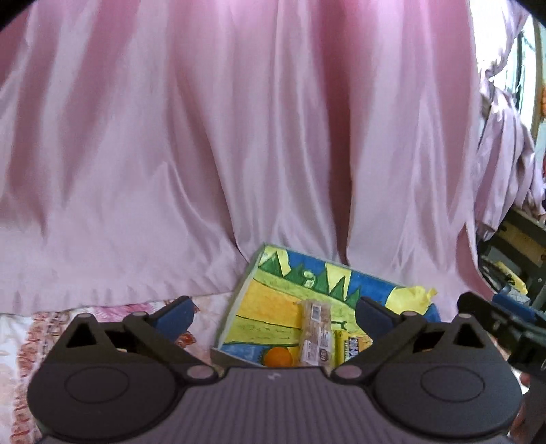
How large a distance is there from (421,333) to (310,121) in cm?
39.5

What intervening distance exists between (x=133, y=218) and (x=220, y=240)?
0.526ft

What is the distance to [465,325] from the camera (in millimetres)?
72

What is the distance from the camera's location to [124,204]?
0.367 meters

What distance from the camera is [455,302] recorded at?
1.427ft

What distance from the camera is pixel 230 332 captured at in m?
0.314

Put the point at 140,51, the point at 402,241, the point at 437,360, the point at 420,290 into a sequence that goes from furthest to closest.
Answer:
the point at 402,241, the point at 420,290, the point at 140,51, the point at 437,360

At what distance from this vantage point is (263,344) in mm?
310

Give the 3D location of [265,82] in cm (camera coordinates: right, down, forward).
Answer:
(-1.4, -22.9, 32.5)

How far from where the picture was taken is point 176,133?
369mm

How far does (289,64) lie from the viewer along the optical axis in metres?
0.337

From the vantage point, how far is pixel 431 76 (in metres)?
0.354

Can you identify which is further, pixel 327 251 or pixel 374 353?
pixel 327 251

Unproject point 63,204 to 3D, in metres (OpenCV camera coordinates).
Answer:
(-0.348, -0.055, 0.305)

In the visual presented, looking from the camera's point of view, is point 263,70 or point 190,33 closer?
point 190,33

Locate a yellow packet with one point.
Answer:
(351, 347)

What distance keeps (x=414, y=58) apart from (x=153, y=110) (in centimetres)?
46.4

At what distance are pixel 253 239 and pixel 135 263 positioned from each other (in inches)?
8.25

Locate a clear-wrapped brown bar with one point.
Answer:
(315, 336)
